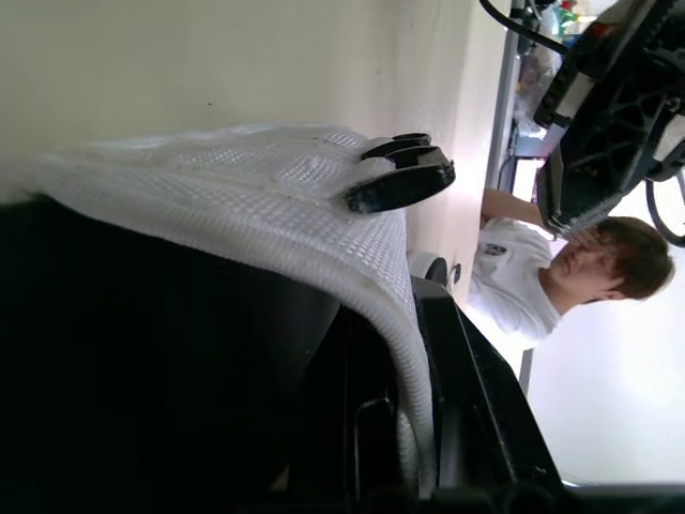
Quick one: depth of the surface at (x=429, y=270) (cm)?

30.3 centimetres

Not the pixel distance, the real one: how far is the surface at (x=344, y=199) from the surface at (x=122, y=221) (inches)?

1.4 inches

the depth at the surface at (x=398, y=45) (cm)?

22.9 centimetres

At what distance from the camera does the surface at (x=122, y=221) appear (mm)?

62 millimetres

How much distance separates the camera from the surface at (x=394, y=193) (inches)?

2.8 inches

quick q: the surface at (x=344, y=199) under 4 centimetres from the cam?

no

